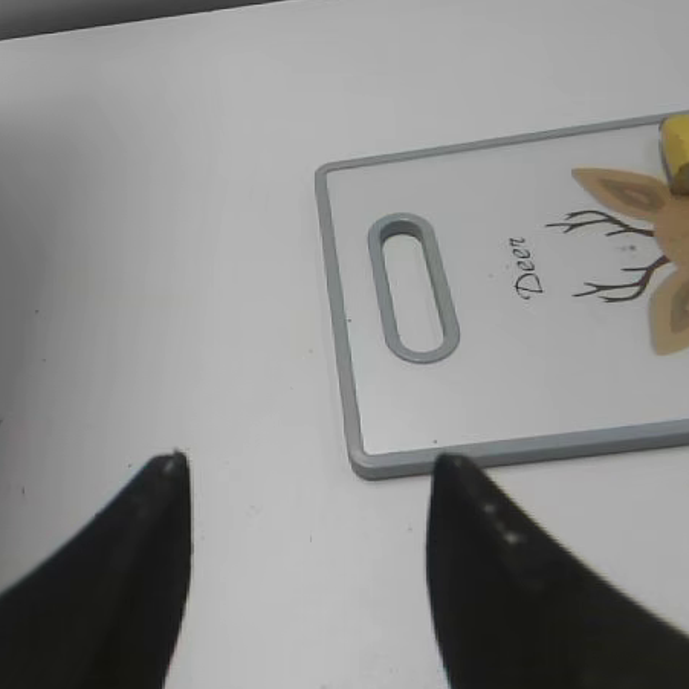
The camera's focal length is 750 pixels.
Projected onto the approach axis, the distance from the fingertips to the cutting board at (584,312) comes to 27.2 centimetres.
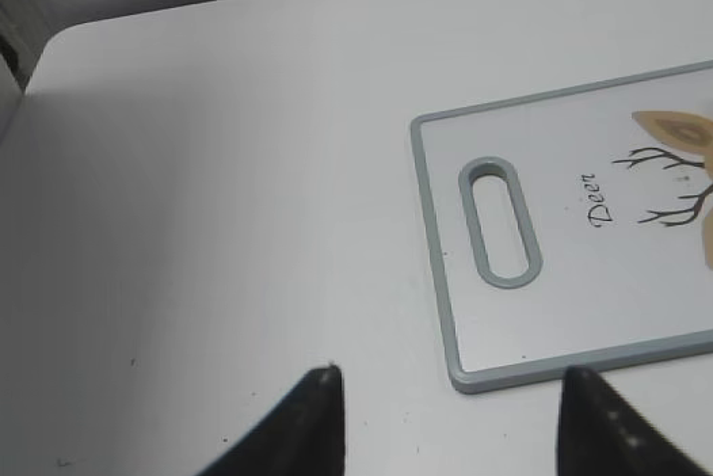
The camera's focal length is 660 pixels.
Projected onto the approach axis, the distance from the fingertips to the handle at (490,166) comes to 34.6 centimetres.
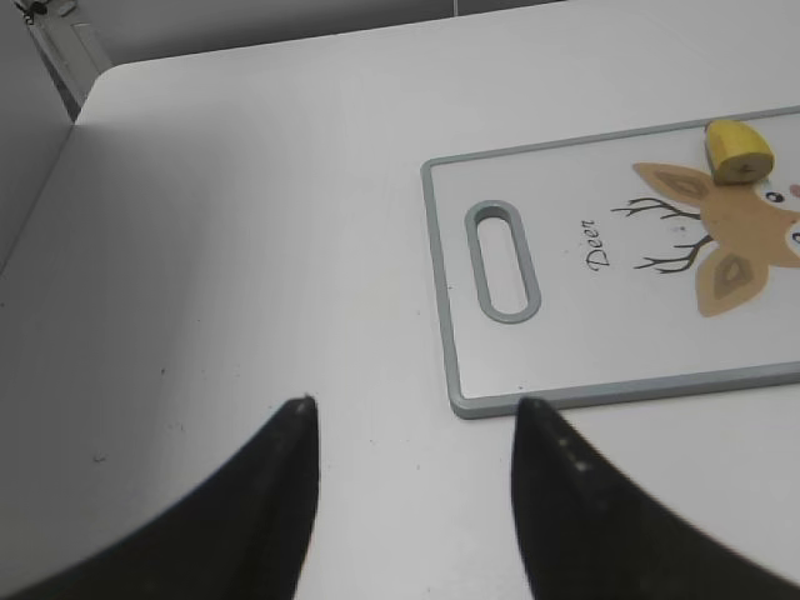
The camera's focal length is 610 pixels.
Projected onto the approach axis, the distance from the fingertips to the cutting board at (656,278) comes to 27.2 centimetres.
